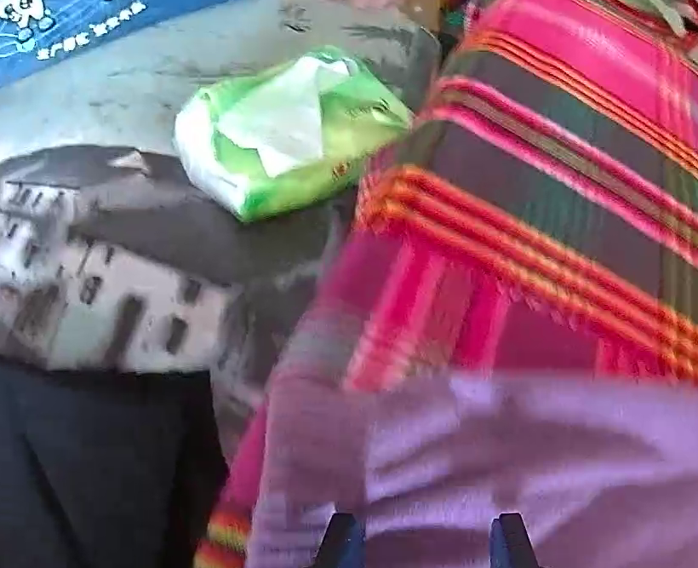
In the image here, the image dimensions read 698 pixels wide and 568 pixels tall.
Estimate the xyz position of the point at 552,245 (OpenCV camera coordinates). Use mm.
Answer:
(76, -16, 189)

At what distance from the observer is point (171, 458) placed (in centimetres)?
21.2

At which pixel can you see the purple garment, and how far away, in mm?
(605,531), 130 mm

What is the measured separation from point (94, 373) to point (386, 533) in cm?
16.2

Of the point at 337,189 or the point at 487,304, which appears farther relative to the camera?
the point at 337,189

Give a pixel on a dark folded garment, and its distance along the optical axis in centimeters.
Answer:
[52, 531], 18.5 centimeters

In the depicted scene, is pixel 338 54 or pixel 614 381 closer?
pixel 614 381

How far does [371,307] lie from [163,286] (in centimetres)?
17.0

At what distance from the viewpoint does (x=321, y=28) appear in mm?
447

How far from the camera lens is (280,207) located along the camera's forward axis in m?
0.310

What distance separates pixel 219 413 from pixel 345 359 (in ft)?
0.433

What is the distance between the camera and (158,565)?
0.194 m

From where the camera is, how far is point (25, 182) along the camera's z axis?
0.312m

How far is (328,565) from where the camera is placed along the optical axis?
86 millimetres

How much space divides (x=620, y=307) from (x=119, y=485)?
219 mm

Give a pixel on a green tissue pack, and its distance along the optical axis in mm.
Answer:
(290, 131), 301 mm

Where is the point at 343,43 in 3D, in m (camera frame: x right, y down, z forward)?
(-0.012, -0.219, 0.440)

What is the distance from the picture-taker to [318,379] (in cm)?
14.8

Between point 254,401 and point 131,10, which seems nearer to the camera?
point 254,401

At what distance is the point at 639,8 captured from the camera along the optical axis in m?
0.746
